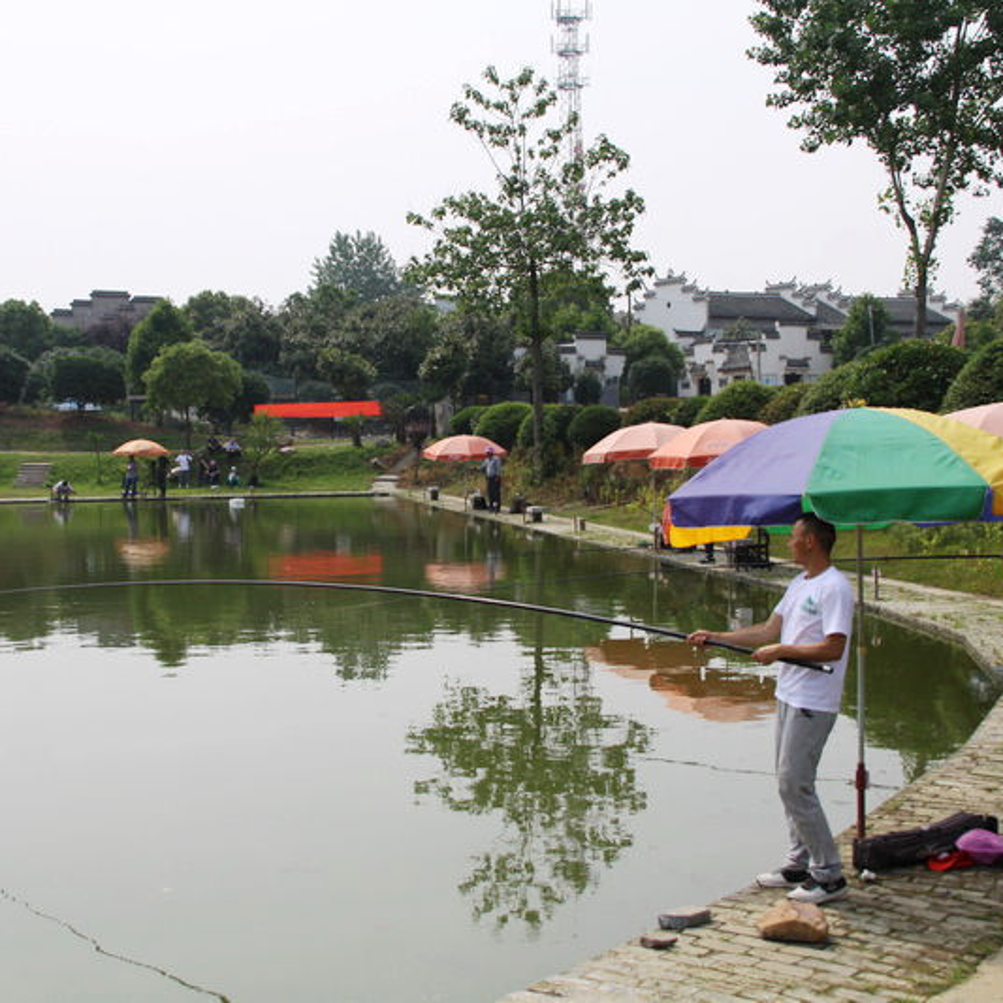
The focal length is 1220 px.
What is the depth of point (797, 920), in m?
5.016
